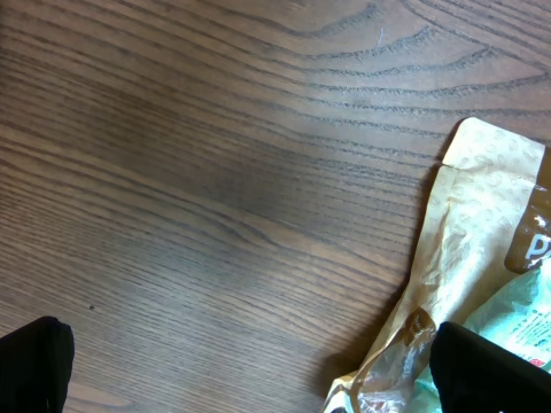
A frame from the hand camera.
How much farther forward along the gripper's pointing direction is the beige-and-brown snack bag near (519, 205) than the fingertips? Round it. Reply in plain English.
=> Still 4 inches.
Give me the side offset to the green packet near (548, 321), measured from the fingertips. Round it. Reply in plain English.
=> Something like 5 inches right.
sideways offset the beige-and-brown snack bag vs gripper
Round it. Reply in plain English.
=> Roughly 6 inches right for the beige-and-brown snack bag.
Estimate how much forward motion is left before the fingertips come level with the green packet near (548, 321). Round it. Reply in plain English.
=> I'd say 2 inches.
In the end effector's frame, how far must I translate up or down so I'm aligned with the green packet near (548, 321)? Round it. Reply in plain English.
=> Shift 2 inches down.
